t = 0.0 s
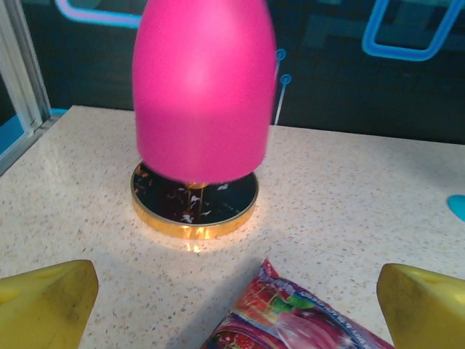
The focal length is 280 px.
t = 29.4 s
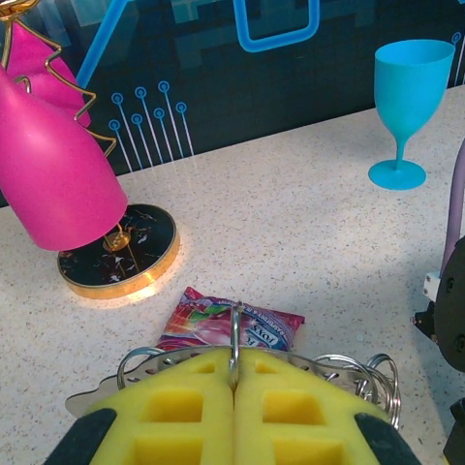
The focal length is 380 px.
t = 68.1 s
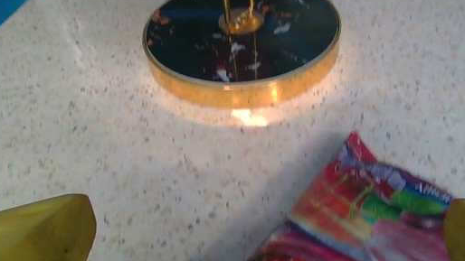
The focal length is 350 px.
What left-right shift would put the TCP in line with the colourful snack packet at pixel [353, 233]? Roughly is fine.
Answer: right: 3 cm
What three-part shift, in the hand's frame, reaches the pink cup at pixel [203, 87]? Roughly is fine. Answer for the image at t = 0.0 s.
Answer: left: 2 cm; up: 5 cm; forward: 7 cm
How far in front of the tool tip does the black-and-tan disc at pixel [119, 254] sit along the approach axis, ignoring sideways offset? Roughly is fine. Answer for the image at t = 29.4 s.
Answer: 33 cm
